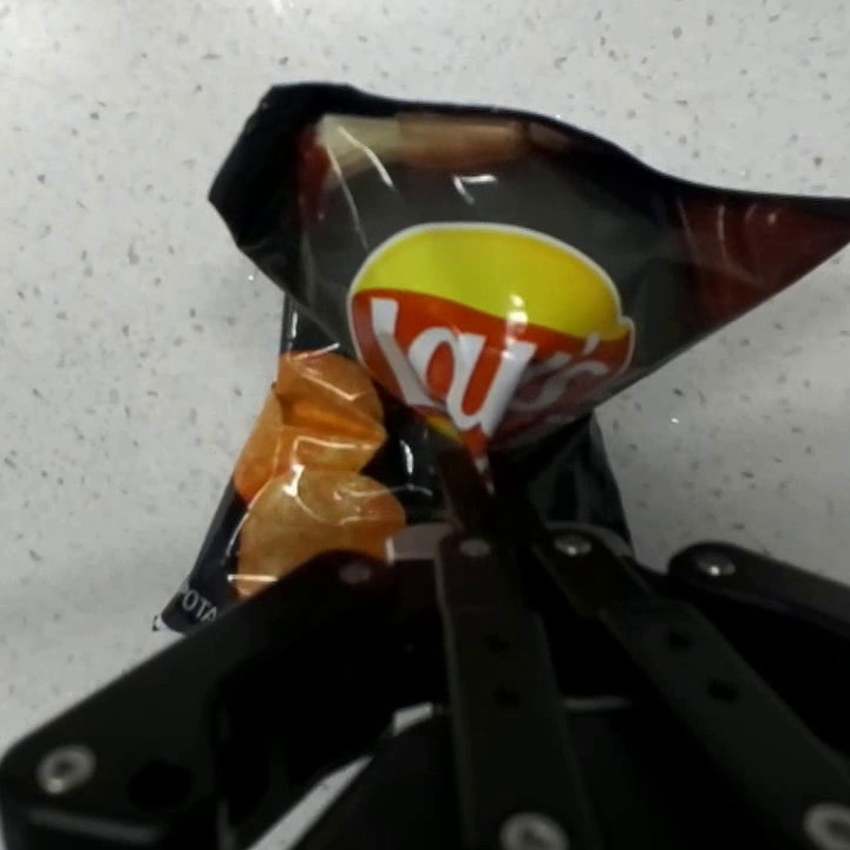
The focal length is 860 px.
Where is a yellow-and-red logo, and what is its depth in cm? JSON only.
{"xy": [491, 326], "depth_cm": 14.3}
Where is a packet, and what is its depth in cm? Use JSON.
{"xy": [502, 263], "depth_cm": 14.3}
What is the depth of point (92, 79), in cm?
22.3
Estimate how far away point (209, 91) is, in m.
0.22
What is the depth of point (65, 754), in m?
0.09
